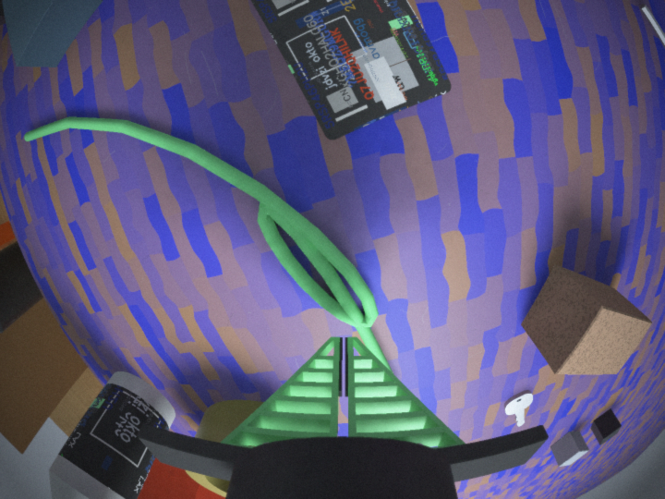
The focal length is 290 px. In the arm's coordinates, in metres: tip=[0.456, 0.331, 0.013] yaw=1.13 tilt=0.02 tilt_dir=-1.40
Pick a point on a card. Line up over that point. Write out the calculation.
Card: pixel (355, 58)
Where the gripper would land: (344, 320)
Offset right in the picture ≈ 0.005 m
Offset up in the picture ≈ 0.115 m
Picture right, in the arm's axes = (cos(yaw), sin(yaw)) = (cos(1.13), sin(1.13)) = (0.427, 0.904)
Picture up, in the arm's axes = (-sin(yaw), cos(yaw)) = (-0.904, 0.427)
Move = offset right * picture right + offset up * picture up = 0.005 * (0.427, 0.904) + 0.115 * (-0.904, 0.427) = (-0.102, 0.054) m
New position = tip + move = (0.456, 0.331) + (-0.102, 0.054) = (0.354, 0.385) m
Distance to move = sqrt((-0.102)^2 + 0.054^2) = 0.115 m
Lined up before the move (within 0.02 m)? 0.115 >= 0.02, so no
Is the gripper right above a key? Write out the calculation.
Key: pixel (518, 406)
Where the gripper would land: (344, 320)
Offset right in the picture ≈ 0.133 m
Offset up in the picture ≈ -0.091 m
Picture right, in the arm's axes = (cos(yaw), sin(yaw)) = (cos(1.13), sin(1.13)) = (0.427, 0.904)
Picture up, in the arm's axes = (-sin(yaw), cos(yaw)) = (-0.904, 0.427)
Move = offset right * picture right + offset up * picture up = 0.133 * (0.427, 0.904) + (-0.091) * (-0.904, 0.427) = (0.139, 0.081) m
New position = tip + move = (0.456, 0.331) + (0.139, 0.081) = (0.595, 0.412) m
Distance to move = sqrt(0.139^2 + 0.081^2) = 0.161 m
Lined up (within 0.02 m)? 0.161 >= 0.02, so no
